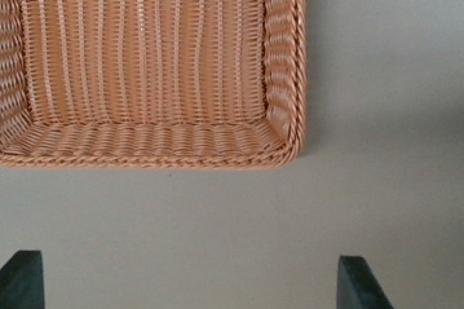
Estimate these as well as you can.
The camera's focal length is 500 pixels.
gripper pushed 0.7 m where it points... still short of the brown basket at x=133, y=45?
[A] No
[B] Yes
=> A
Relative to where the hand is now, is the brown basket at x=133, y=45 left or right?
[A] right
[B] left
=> B
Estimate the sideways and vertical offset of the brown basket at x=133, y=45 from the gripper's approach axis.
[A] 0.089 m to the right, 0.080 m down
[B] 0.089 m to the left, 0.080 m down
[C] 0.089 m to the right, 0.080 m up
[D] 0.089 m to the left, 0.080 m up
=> D
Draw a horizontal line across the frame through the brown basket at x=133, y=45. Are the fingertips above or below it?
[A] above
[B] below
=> B
